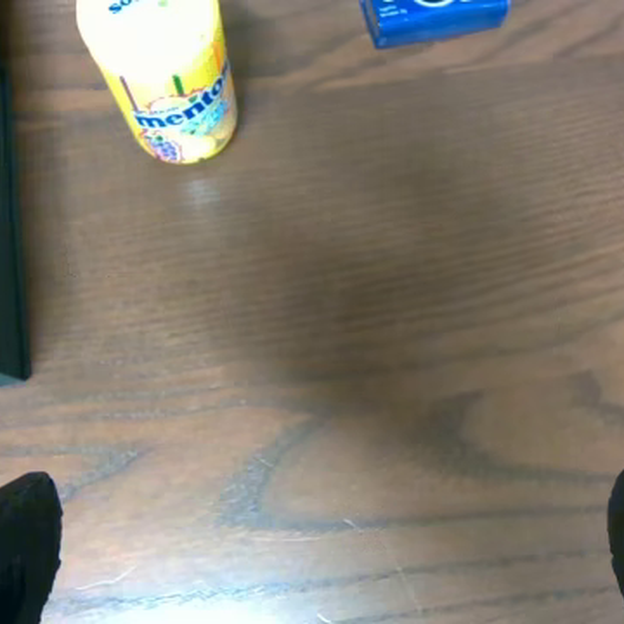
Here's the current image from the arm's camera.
How far is the fingertip position from the bottle near (151, 37) (metres)? Round it.
approx 0.20 m
